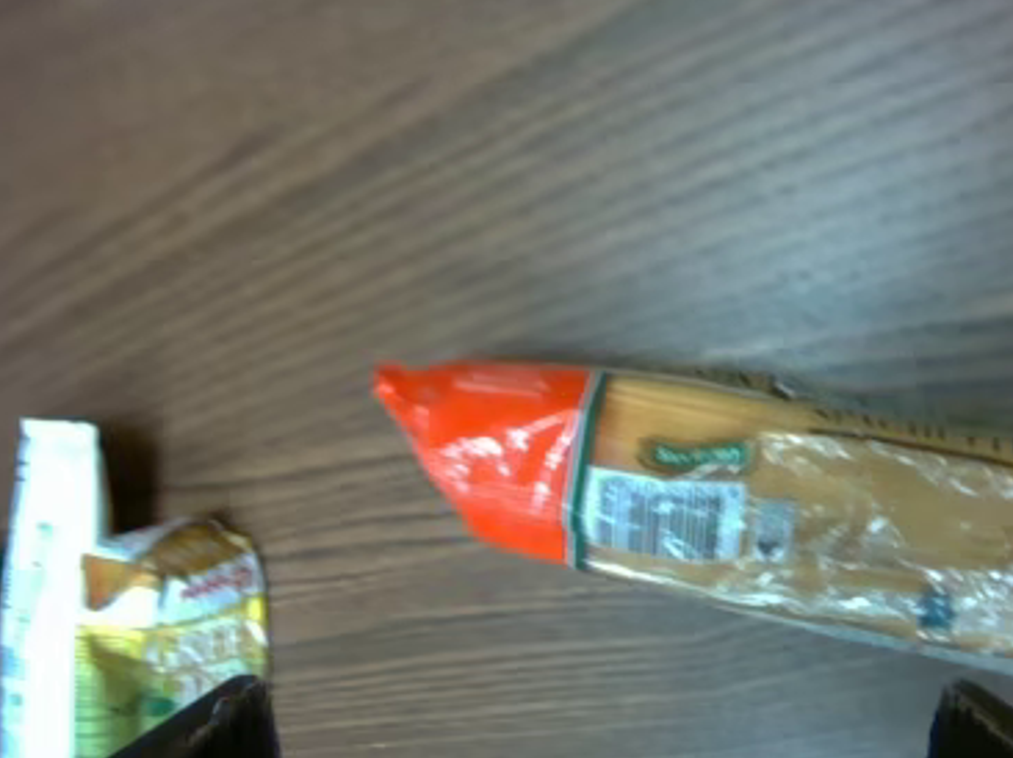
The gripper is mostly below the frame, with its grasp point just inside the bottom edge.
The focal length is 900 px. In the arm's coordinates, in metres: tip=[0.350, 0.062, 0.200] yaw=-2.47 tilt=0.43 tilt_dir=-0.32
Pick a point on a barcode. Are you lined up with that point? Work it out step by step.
Barcode: at (671, 518)
Spot straight below the gripper: (739, 491)
Error right in the picture ≈ -0.018 m
Error up in the picture ≈ -0.008 m
Picture right, in the arm's axes = (cos(yaw), sin(yaw)) = (cos(-2.47), sin(-2.47)) = (-0.783, -0.622)
Picture up, in the arm's axes = (-sin(yaw), cos(yaw)) = (0.622, -0.783)
Move = error right × picture right + error up × picture up = -0.018 × (-0.783, -0.622) + (-0.008) × (0.622, -0.783) = (0.009, 0.017) m
Target = tip + move = (0.350, 0.062) + (0.009, 0.017) = (0.359, 0.079) m
Length of the move = √(0.009² + 0.017²) = 0.019 m
Lined up (within 0.02 m)? 0.019 < 0.02, so yes
